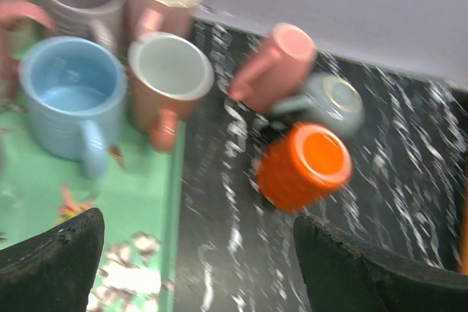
After rotating this photo by 180 degrees, is the pink mug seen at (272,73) to the right or left of the handle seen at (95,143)?
left
If this image were mirrored top-to-bottom, would the pink mug then be to the right or left of the handle?
right
Along a one-metre shelf, which could you line up more of, end to end: the pink mug or the handle?
the handle
If the camera can't move and both are equally far away, which of the pink mug or the handle would need a more wide-angle setting to fill the picture?
the pink mug
